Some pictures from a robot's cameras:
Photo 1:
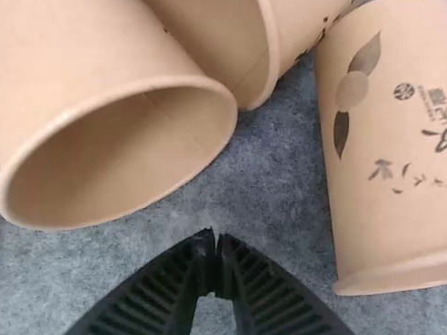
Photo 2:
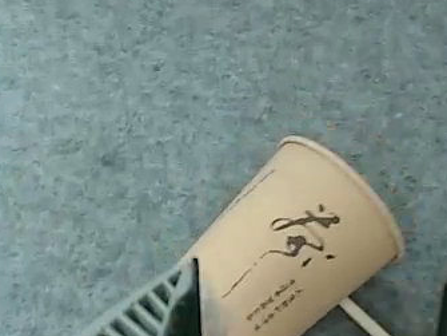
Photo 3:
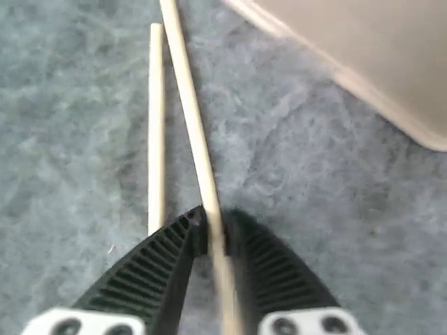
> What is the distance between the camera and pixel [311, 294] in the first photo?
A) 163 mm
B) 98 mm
B
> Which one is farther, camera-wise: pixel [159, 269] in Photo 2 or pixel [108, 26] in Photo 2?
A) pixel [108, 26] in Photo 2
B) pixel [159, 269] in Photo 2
A
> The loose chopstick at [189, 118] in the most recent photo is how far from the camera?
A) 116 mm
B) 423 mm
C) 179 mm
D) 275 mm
A
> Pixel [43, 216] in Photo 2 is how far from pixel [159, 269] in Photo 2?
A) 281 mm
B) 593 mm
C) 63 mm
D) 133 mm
C
